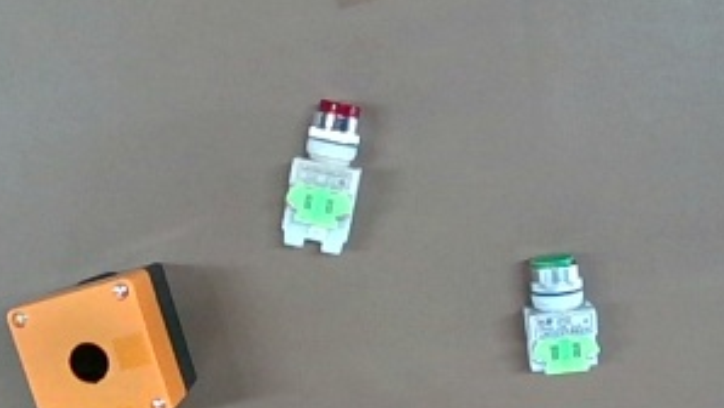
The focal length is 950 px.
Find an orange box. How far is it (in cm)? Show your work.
Pixel: (103, 348)
Edges: (27, 378), (181, 331)
Size in the image = √((181 − 27)² + (378 − 331)²) = 161 px
True size ≈ 8.5 cm
Depth = focal length × true size ÷ size in the image = 950 × 8.5 ÷ 161 = 50.2 cm
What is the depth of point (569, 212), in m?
0.534
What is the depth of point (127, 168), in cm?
54.2
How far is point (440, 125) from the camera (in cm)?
53.0
